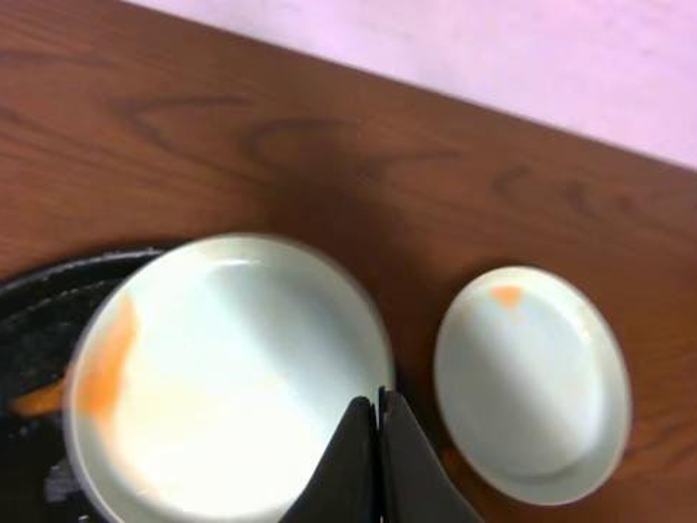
| which nearer the surface at x=693, y=96 or the surface at x=176, y=217 | The surface at x=176, y=217. |
| dist the surface at x=516, y=500 to the surface at x=482, y=453 | 4.5 centimetres. |
| estimated 3D distance, the surface at x=349, y=301 to the surface at x=488, y=387 | 13.6 centimetres. |
| the surface at x=488, y=387 depth | 37.6 centimetres. |
| distance the surface at x=323, y=346 to the surface at x=693, y=96 | 44.0 centimetres. |
